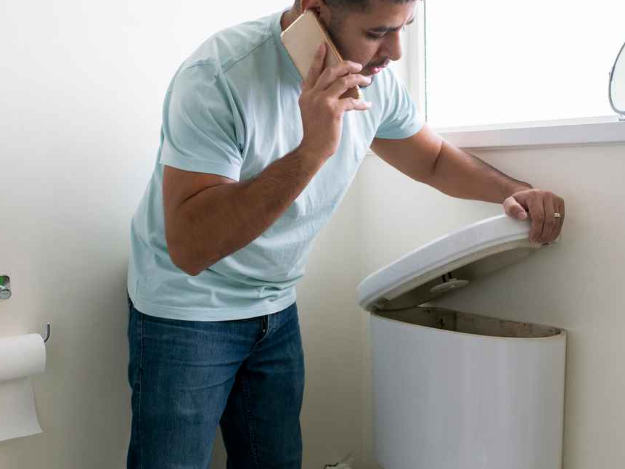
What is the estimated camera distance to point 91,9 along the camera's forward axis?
4.25ft

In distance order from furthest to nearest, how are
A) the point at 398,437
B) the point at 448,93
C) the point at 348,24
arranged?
the point at 448,93, the point at 398,437, the point at 348,24

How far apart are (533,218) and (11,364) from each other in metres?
0.91

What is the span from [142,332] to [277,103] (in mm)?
452

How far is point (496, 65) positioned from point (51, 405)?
1.16m

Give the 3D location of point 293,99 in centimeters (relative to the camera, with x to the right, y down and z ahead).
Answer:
(-3, -23, 118)

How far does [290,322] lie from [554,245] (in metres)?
0.50

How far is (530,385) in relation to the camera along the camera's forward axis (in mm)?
1175

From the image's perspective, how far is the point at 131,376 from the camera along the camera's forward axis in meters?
1.25

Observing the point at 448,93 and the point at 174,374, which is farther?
the point at 448,93

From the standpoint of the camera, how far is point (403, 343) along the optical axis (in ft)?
4.26

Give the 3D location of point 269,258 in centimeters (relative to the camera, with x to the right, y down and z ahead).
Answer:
(-7, 4, 121)

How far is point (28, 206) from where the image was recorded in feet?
4.11

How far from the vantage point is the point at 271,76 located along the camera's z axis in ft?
3.73

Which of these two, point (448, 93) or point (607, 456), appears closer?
point (607, 456)

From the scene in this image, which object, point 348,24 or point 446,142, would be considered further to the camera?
point 446,142

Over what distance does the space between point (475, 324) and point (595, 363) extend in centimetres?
25

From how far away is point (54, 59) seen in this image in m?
1.26

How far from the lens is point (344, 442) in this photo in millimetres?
1791

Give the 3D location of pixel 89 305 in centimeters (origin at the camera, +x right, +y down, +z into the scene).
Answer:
(-43, 14, 136)

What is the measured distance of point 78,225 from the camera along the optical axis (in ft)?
4.32

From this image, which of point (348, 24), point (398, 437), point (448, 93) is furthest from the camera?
point (448, 93)

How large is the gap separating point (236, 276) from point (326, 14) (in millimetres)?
453
